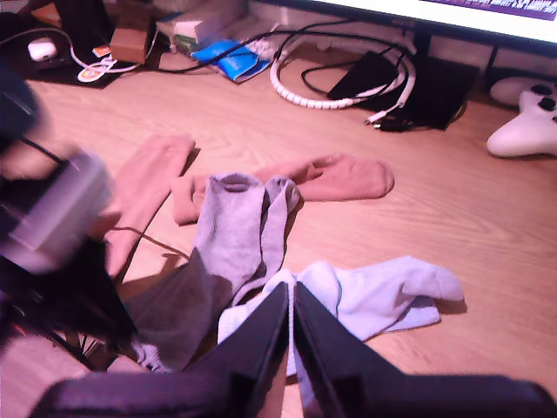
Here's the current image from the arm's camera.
* **more distant: point (189,341) or point (184,28):** point (184,28)
* **point (215,271) distance from lens:** 38.6 cm
* **point (479,230) distance from lens:** 41.9 cm
* **measured depth of point (403,364):** 33.0 cm
